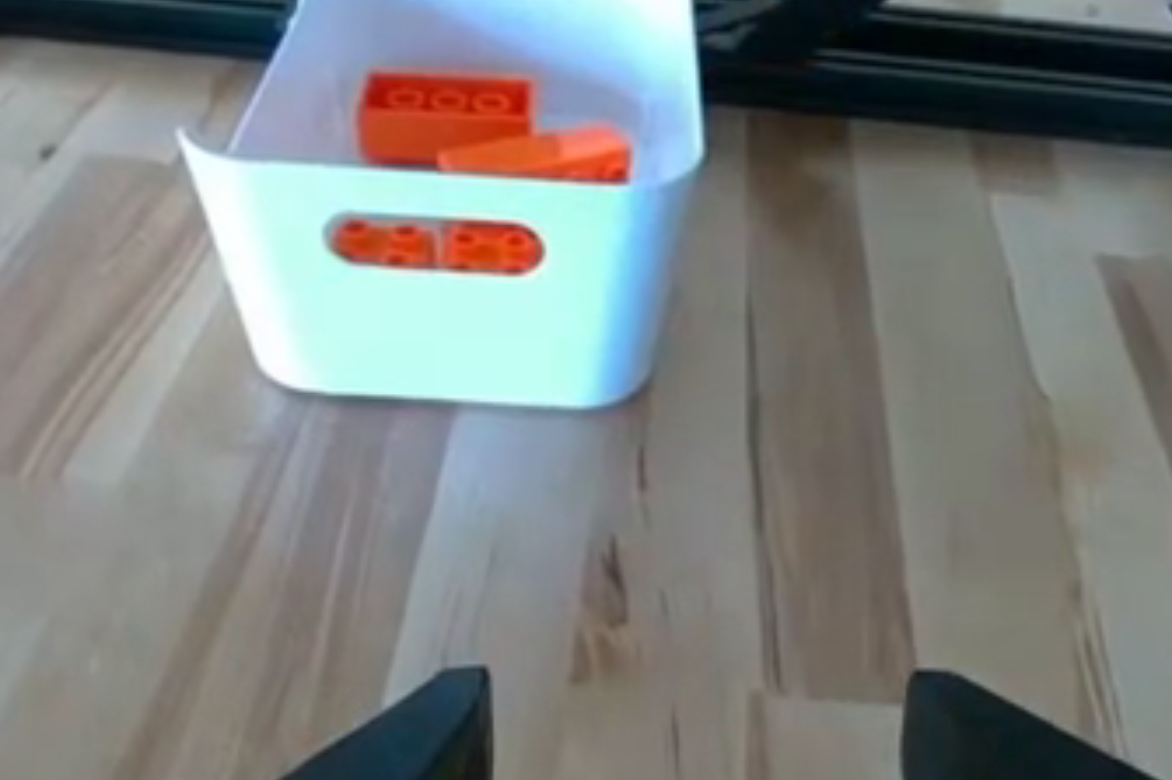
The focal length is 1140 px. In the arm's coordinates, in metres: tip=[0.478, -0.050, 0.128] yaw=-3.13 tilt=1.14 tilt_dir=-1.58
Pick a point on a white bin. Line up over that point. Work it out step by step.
White bin: pixel (446, 243)
Where the gripper would land: below the picture
Offset right in the picture ≈ -0.053 m
Offset up in the picture ≈ 0.205 m
Picture right, in the arm's axes = (cos(yaw), sin(yaw)) = (cos(-3.13), sin(-3.13)) = (-1.000, -0.012)
Picture up, in the arm's axes = (-sin(yaw), cos(yaw)) = (0.012, -1.000)
Move = offset right × picture right + offset up × picture up = -0.053 × (-1.000, -0.012) + 0.205 × (0.012, -1.000) = (0.055, -0.204) m
Goal = tip + move = (0.478, -0.050) + (0.055, -0.204) = (0.533, -0.254) m
Length of the move = √(0.055² + (-0.204)²) = 0.211 m
Lined up to begin with (within 0.02 m)? 0.211 ≥ 0.02, so no
